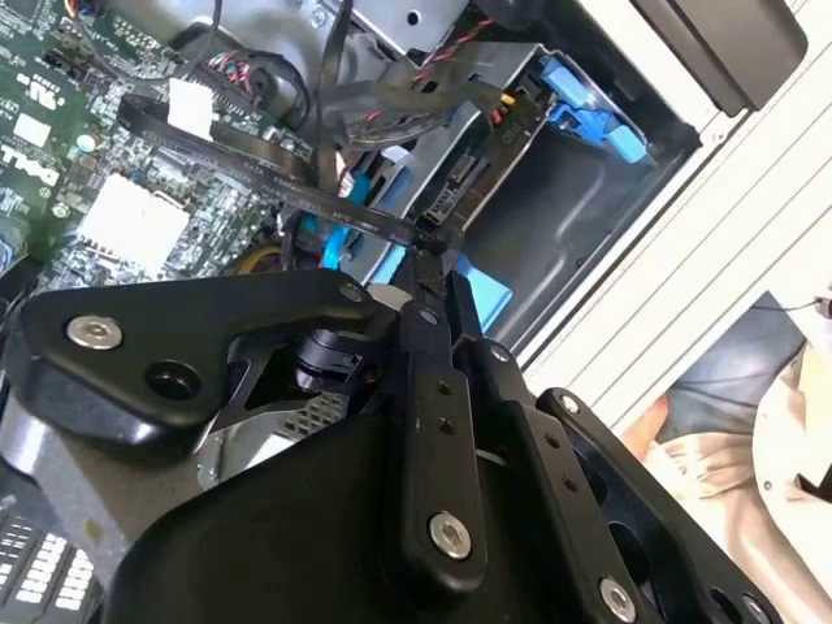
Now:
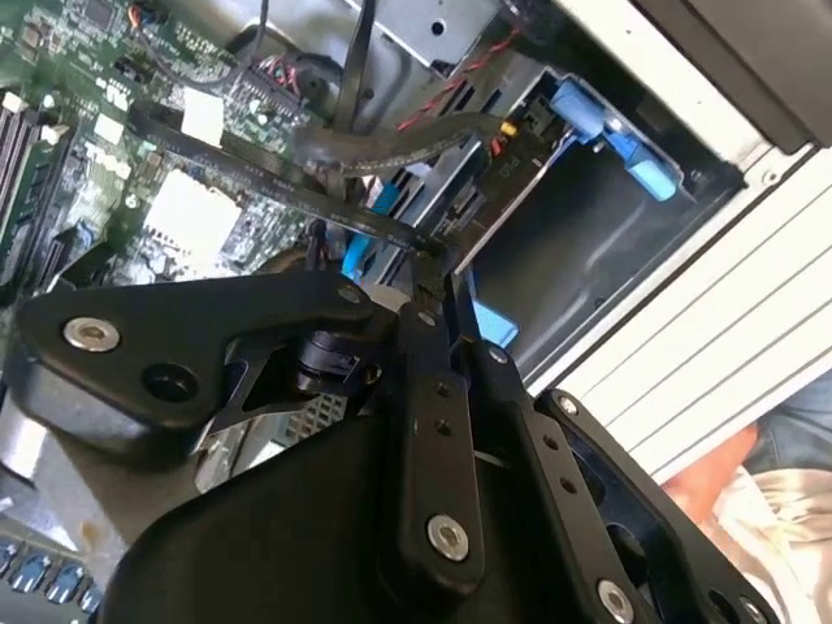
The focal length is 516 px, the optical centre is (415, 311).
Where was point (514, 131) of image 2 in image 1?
[513, 101]
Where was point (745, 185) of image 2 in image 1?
[700, 144]
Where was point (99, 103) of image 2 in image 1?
[20, 101]
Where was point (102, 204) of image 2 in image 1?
[22, 215]
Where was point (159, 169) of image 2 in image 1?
[93, 173]
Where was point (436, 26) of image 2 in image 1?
[411, 16]
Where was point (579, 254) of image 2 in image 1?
[546, 226]
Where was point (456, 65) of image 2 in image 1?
[430, 54]
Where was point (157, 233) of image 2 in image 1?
[93, 244]
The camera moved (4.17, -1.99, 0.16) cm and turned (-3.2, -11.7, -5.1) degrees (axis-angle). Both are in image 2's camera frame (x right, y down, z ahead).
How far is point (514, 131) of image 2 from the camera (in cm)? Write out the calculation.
Match in image 1: (513, 101)
Lens distortion: small
With the camera's turn undone = (513, 101) rotated by (3.2, 11.7, 5.1) degrees = (654, 66)
Parallax in x = 654 - 514 = 140 px
Pixels from centre = 654 - 415 = 239 px
Depth = (focal length * move right - pixels from centre * move ahead) / parallax = (516 * 4.17 - 239 * 0.16) / 140 = (2151.72 - 38.24) / 140 = 2113.48 / 140 = 15.1 cm
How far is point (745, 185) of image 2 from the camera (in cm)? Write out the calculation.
Match in image 1: (700, 144)
Lens distortion: small
With the camera's turn undone = (700, 144) rotated by (3.2, 11.7, 5.1) degrees = (885, 118)
Parallax in x = 885 - 745 = 140 px
Pixels from centre = 885 - 415 = 470 px
Depth = (focal length * move right - pixels from centre * move ahead) / parallax = (516 * 4.17 - 470 * 0.16) / 140 = (2151.72 - 75.2) / 140 = 2076.52 / 140 = 14.8 cm
